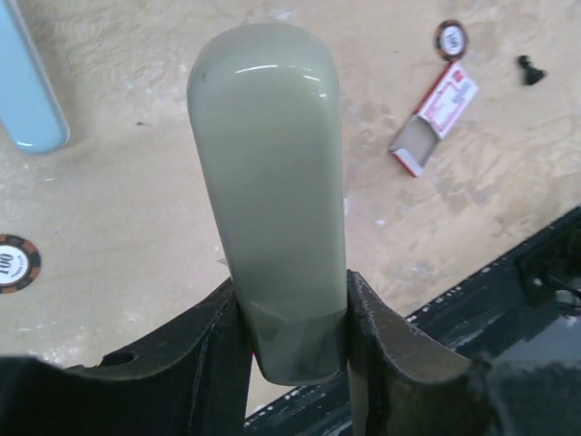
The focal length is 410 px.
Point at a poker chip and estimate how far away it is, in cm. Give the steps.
Pixel: (4, 257)
Opposite edges: (3, 234), (3, 293)
Apparent size = 293 − 234 = 59 px
Actual size ≈ 4.0 cm
Distance from the camera = focal length × actual size / apparent size = 410 × 4.0 / 59 = 27.8 cm
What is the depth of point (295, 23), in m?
0.336
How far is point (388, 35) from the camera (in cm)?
37.4
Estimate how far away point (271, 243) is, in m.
0.090
